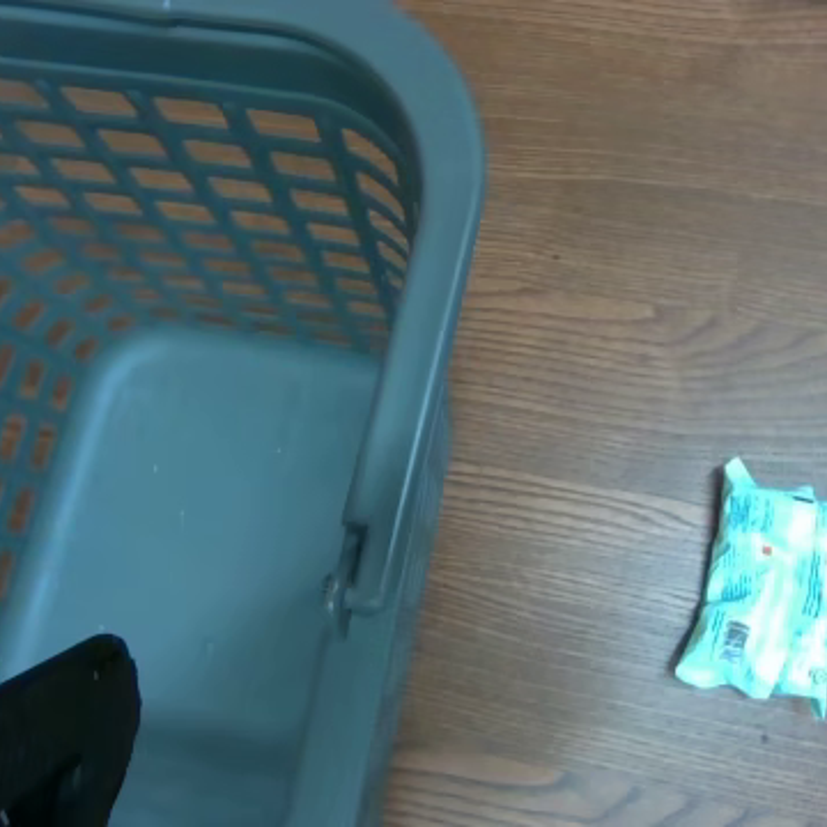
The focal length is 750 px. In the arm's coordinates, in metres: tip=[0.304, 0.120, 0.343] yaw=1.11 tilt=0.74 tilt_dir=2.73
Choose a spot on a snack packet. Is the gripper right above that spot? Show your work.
Snack packet: at (759, 646)
Spot straight below the gripper: (544, 641)
Gap right in the image ≈ 0.116 m
Gap up in the image ≈ -0.002 m
Image right, in the arm's axes = (cos(yaw), sin(yaw)) = (cos(1.11), sin(1.11)) = (0.445, 0.896)
Image up, in the arm's axes = (-sin(yaw), cos(yaw)) = (-0.896, 0.445)
Move = gap right × image right + gap up × image up = 0.116 × (0.445, 0.896) + (-0.002) × (-0.896, 0.445) = (0.053, 0.103) m
Goal = tip + move = (0.304, 0.120) + (0.053, 0.103) = (0.357, 0.223) m
Length of the move = √(0.053² + 0.103²) = 0.116 m
Lined up (within 0.02 m)? 0.116 ≥ 0.02, so no
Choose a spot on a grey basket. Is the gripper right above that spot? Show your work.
Grey basket: at (132, 198)
Spot straight below the gripper: (544, 641)
Gap right in the image ≈ -0.176 m
Gap up in the image ≈ 0.181 m
Image right, in the arm's axes = (cos(yaw), sin(yaw)) = (cos(1.11), sin(1.11)) = (0.445, 0.896)
Image up, in the arm's axes = (-sin(yaw), cos(yaw)) = (-0.896, 0.445)
Move = gap right × image right + gap up × image up = -0.176 × (0.445, 0.896) + 0.181 × (-0.896, 0.445) = (-0.240, -0.077) m
Goal = tip + move = (0.304, 0.120) + (-0.240, -0.077) = (0.064, 0.043) m
Length of the move = √((-0.240)² + (-0.077)²) = 0.252 m
Lined up (within 0.02 m)? 0.252 ≥ 0.02, so no
